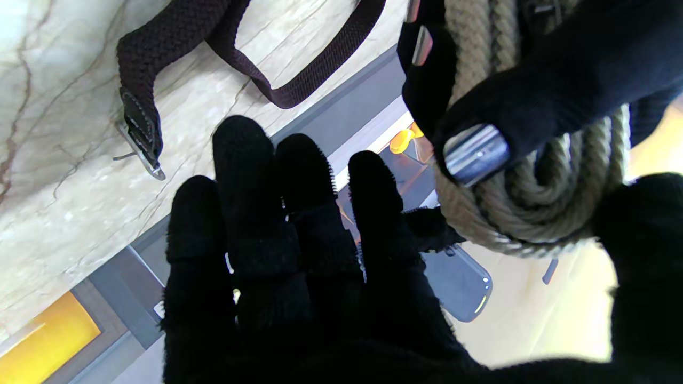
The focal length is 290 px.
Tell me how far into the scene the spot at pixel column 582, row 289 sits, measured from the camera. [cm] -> It's 44.0 centimeters away.
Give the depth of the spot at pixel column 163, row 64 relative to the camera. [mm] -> Approximately 160 millimeters.
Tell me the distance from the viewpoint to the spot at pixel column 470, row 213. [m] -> 0.096 meters.
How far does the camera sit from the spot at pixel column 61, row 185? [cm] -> 21.1 centimeters from the camera.
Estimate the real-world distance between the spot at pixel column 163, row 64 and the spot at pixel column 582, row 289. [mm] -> 588 millimeters or so.
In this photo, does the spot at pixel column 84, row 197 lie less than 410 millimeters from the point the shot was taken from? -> yep
